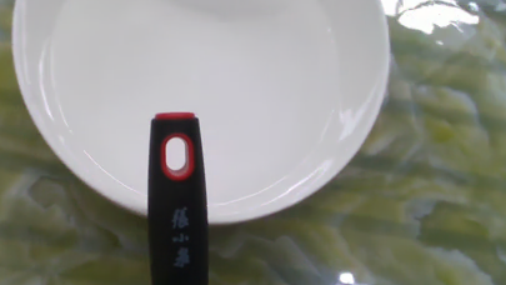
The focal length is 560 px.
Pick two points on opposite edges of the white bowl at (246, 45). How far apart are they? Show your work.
Real size ≈ 17.3 cm
Edges: (23, 94), (382, 94)
Apparent size = 382 - 23 = 359 px
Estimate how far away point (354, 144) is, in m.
0.273
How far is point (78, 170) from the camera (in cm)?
25.8
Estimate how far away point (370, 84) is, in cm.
28.4
